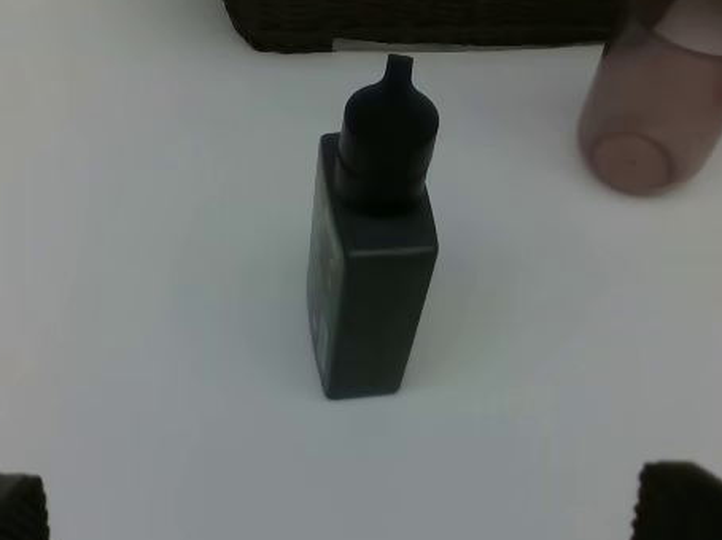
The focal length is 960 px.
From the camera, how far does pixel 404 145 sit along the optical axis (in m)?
0.313

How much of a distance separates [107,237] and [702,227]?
0.293 metres

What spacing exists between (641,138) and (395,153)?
199 mm

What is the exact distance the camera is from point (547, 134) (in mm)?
524

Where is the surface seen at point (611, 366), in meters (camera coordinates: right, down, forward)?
(0.111, 0.043, 0.437)

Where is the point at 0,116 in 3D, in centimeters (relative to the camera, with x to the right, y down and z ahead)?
(-18.7, -8.0, 49.4)

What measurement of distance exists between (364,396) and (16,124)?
0.768 ft

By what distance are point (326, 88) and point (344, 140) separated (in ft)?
0.704

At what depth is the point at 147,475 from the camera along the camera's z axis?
1.257ft

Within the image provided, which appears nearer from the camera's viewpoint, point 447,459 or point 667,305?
point 447,459

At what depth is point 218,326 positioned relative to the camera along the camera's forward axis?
430 mm

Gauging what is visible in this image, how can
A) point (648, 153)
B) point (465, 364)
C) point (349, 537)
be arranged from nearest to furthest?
point (349, 537), point (465, 364), point (648, 153)

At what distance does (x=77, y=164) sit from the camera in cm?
47.9

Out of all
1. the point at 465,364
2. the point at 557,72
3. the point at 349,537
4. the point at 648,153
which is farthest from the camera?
the point at 557,72

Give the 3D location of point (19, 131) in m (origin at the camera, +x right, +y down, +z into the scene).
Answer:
(-0.175, -0.071, 0.489)

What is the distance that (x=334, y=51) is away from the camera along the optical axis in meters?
0.548

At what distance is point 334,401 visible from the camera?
41.2 cm

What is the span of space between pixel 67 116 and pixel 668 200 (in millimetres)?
313

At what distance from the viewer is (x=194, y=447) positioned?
0.393 m

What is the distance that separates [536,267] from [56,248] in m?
0.228

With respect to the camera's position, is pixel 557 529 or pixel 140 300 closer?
pixel 557 529

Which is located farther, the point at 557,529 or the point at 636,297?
the point at 636,297

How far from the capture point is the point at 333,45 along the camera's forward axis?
54.1cm
